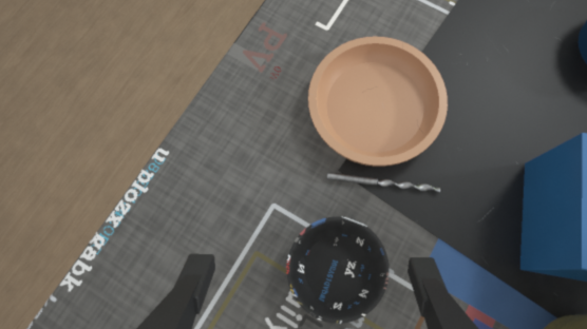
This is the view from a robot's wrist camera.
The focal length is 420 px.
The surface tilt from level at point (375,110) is 0 degrees.
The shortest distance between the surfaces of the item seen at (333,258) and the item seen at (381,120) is 3.3 cm.
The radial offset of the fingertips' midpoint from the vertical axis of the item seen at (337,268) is 1.2 cm.
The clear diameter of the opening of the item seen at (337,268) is 5.2 cm.
